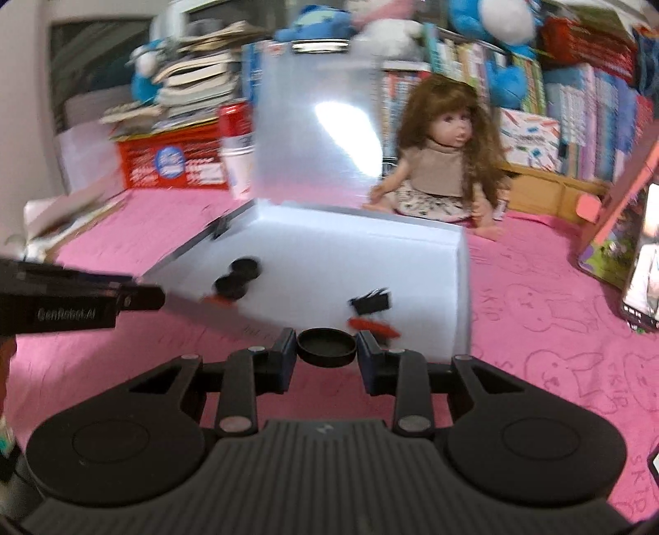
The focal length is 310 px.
Operator: Judging by depth only, is the surface at [223, 280] nearer to the viewer than the surface at [336, 217]? Yes or no?
Robot: yes
Operator: Depth of the surface at [183, 16] from the viewer in metres? Round it. Tell me briefly.
Robot: The scene depth at the surface at [183, 16] is 0.63 m.
Operator: Say which is nearer to the lens: the surface at [312, 310] or the surface at [470, 51]. Answer in a sentence.
Robot: Between the surface at [312, 310] and the surface at [470, 51], the one closer to the camera is the surface at [312, 310].
Operator: Distance of the surface at [484, 248] from the lens in metres? Round it. Answer in a sentence.
Robot: From the viewpoint of this photo, the surface at [484, 248] is 0.38 m away.
Operator: If I'm looking through this camera, how far away is the surface at [460, 236] in metres? Round it. Answer in a sentence.
Robot: The camera's distance to the surface at [460, 236] comes out to 0.35 m.
Operator: distance the surface at [484, 248] and the surface at [336, 217]
Report lengths in metres. Round it. Answer in a sentence.
Robot: The segment joining the surface at [484, 248] and the surface at [336, 217] has a length of 0.21 m.
